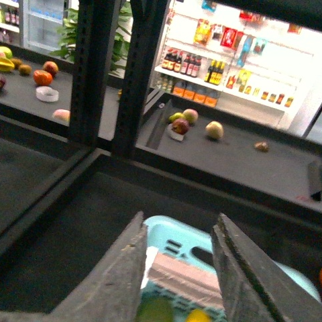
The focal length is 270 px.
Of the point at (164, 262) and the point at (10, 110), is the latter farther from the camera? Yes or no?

Yes

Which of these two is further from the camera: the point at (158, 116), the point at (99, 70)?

point at (158, 116)

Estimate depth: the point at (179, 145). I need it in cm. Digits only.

122.4

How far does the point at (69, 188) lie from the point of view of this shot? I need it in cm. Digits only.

69.9

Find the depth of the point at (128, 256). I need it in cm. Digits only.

7.6

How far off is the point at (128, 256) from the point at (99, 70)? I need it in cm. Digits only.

76.9

